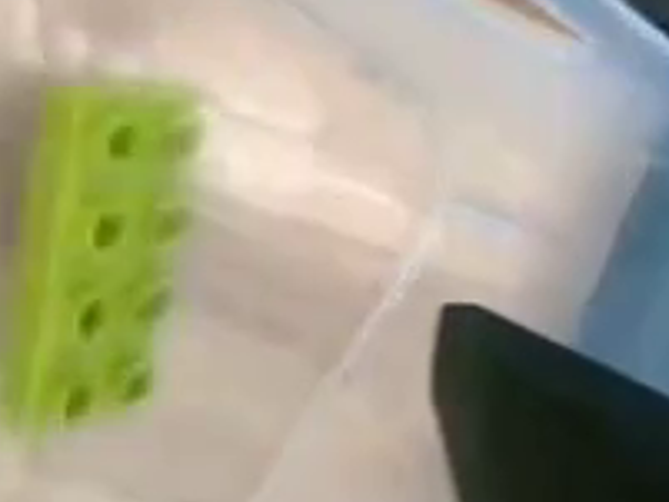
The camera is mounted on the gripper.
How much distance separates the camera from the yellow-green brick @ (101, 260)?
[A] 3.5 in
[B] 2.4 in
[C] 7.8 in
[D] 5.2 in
C
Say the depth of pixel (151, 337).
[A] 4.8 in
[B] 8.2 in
B
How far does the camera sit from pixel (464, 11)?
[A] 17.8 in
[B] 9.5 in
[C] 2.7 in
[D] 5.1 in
B
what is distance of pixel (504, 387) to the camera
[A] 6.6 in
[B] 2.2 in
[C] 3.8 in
C
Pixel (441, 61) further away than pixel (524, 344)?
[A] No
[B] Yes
B
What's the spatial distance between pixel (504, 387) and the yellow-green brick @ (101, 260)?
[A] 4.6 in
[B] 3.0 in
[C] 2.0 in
A
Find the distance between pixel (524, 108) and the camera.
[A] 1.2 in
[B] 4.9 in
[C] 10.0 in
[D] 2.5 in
C
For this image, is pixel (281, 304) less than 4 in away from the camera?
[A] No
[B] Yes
A
